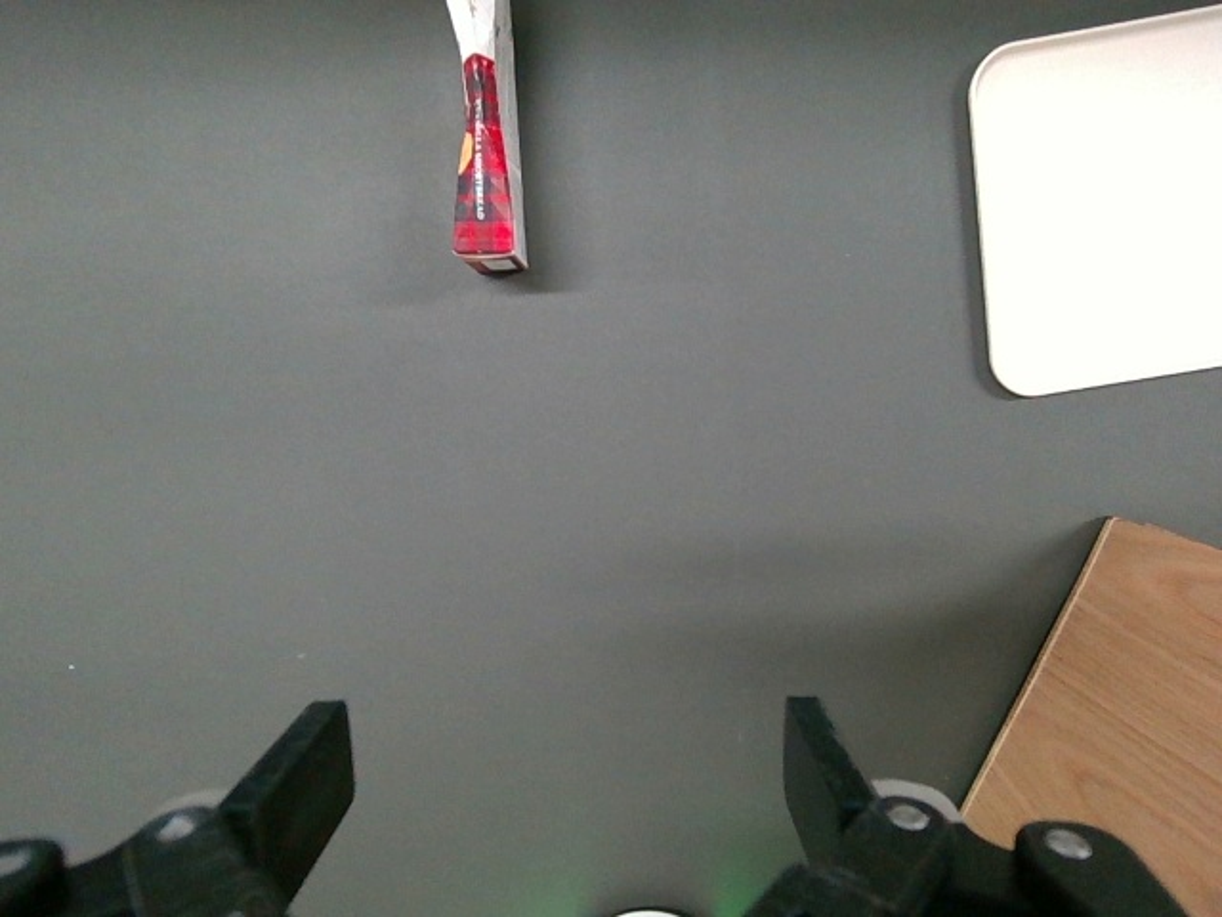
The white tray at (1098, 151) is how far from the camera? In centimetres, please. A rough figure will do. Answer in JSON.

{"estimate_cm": 56}

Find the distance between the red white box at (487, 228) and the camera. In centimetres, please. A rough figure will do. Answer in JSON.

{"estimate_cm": 48}

